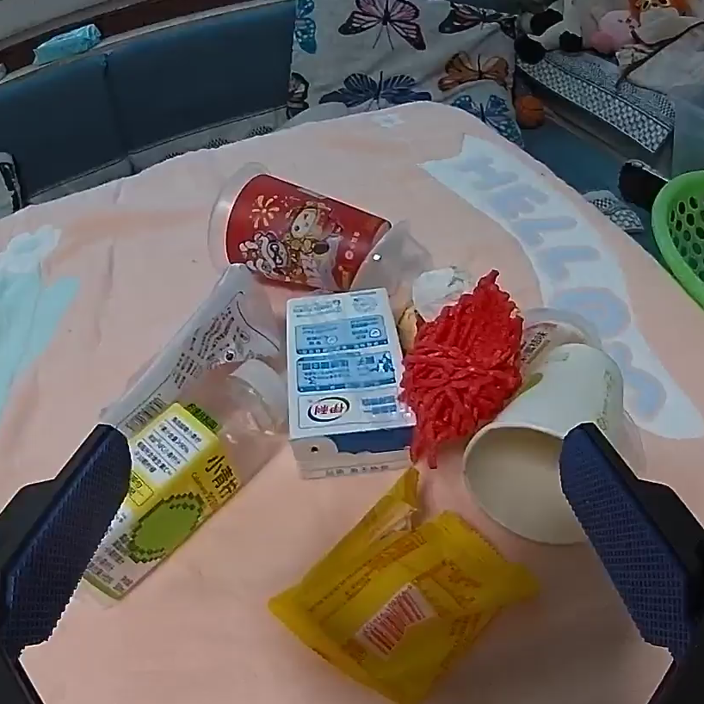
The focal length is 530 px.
width of the red printed cup near (277, 228) (centimetres)? No need to be exact.
7
Tell me the distance from the camera to the yellow wrapper. Answer in centimetres. No need to be exact.
19
